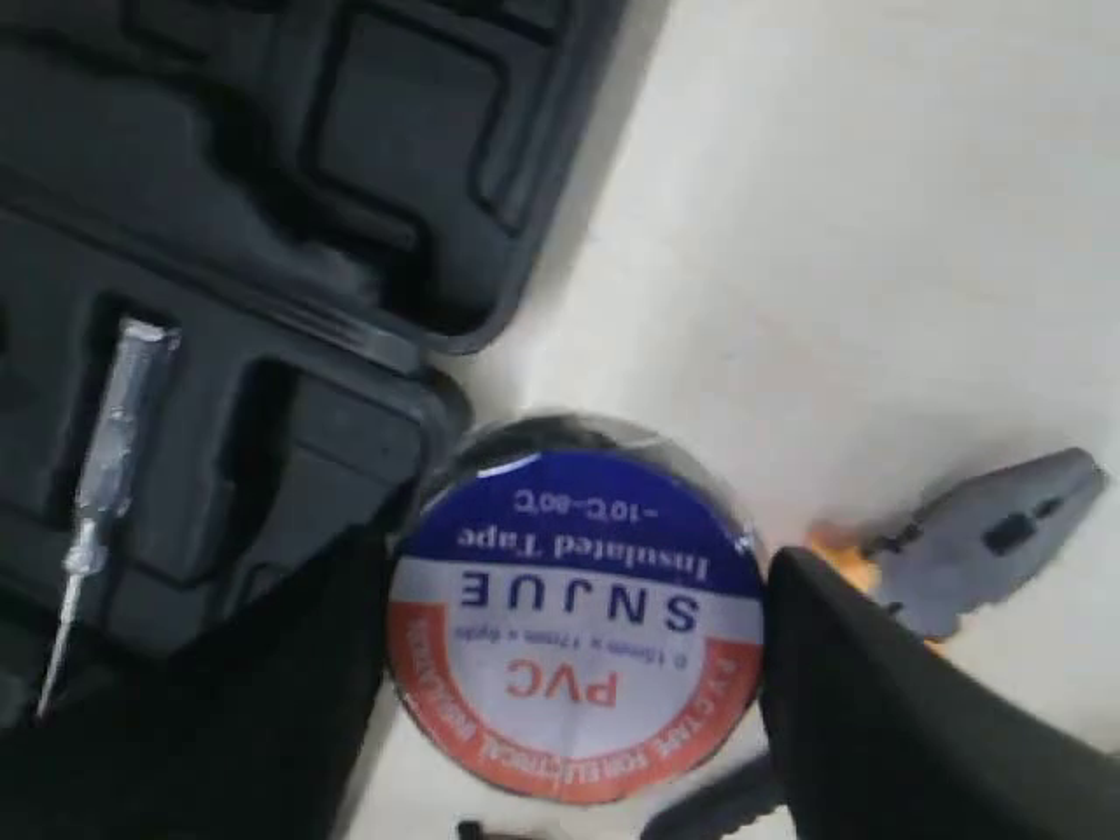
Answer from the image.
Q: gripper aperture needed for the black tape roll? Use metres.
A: 0.050
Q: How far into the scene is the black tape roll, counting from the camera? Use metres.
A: 0.115
